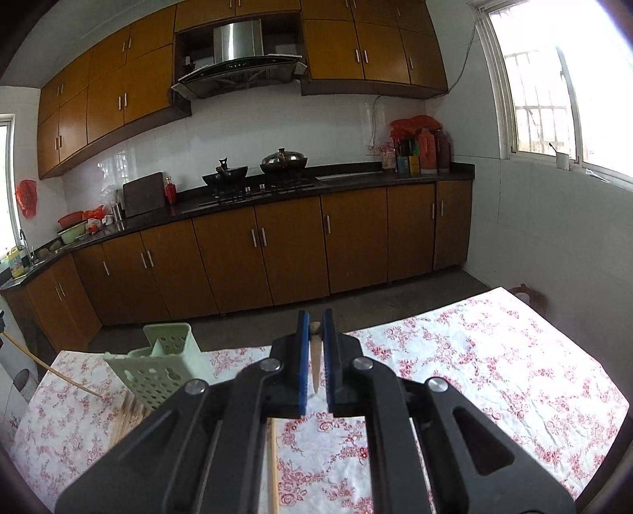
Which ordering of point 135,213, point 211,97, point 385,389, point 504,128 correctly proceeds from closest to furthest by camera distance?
1. point 385,389
2. point 504,128
3. point 211,97
4. point 135,213

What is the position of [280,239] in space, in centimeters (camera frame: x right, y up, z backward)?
(-20.2, 10.6, -138.6)

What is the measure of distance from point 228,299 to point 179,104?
138.6 centimetres

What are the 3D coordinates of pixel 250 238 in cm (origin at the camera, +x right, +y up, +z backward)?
(-36.9, 11.5, -135.1)

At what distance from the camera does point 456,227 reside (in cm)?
156.1

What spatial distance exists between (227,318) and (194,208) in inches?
29.72

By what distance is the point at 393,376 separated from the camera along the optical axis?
7.0 centimetres

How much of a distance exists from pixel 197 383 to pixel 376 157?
204.3 centimetres

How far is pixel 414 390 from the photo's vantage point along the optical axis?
0.070m

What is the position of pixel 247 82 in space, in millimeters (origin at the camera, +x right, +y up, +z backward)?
(-477, 1241, -1340)

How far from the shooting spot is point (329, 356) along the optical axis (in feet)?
0.282

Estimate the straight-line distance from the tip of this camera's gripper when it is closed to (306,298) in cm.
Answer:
146.9

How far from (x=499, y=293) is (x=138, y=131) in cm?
228.4

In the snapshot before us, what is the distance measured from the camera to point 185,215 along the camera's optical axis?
1.228 meters

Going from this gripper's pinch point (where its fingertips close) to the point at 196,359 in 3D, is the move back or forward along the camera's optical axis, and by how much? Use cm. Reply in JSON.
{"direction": "forward", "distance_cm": 12.3}

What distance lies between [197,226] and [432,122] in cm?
187.7

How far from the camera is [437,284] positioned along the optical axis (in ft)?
5.383

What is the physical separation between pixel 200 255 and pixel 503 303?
4.708ft

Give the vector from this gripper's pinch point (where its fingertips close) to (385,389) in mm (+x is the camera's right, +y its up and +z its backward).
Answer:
(20, -4, 64)

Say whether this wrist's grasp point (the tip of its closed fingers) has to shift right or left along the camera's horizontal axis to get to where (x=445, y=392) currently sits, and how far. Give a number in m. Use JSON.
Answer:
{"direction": "right", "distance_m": 0.040}

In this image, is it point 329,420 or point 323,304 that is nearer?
point 329,420

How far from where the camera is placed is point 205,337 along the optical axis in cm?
136.2

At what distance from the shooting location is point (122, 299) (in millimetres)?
1323

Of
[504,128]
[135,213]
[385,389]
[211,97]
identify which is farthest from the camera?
[135,213]

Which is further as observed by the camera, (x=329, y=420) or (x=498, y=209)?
(x=498, y=209)

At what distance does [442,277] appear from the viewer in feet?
5.626

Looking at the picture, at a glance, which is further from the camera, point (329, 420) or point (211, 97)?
point (211, 97)
